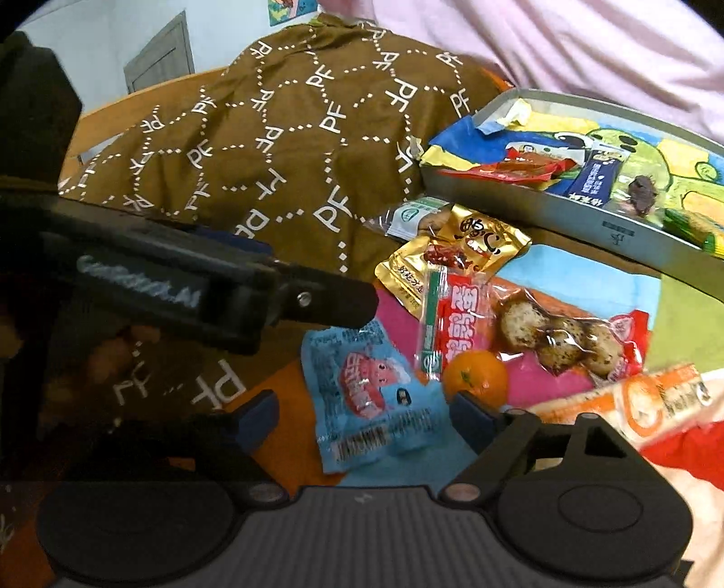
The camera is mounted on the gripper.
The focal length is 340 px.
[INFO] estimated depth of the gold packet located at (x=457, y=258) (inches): 8.4
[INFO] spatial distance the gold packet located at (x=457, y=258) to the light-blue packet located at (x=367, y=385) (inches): 4.0
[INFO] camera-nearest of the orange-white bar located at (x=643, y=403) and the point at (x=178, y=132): orange-white bar located at (x=643, y=403)
